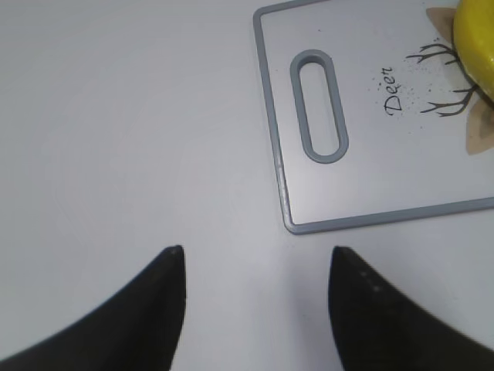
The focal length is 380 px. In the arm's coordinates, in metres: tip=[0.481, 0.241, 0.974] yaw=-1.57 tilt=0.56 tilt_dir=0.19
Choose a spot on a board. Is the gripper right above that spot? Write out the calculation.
Board: at (371, 154)
Where the gripper would land: (280, 256)
Error right in the image: about 0.081 m
Error up in the image: about 0.089 m
Image right, in the arm's axes = (cos(yaw), sin(yaw)) = (cos(-1.57), sin(-1.57)) = (0.001, -1.000)
Image up, in the arm's axes = (-sin(yaw), cos(yaw)) = (1.000, 0.001)
Move = error right * image right + error up * image up = 0.081 * (0.001, -1.000) + 0.089 * (1.000, 0.001) = (0.089, -0.081) m
Target = tip + move = (0.481, 0.241) + (0.089, -0.081) = (0.570, 0.160) m
Distance to move = sqrt(0.089^2 + (-0.081)^2) = 0.120 m
Lined up (within 0.02 m)? 0.120 >= 0.02, so no
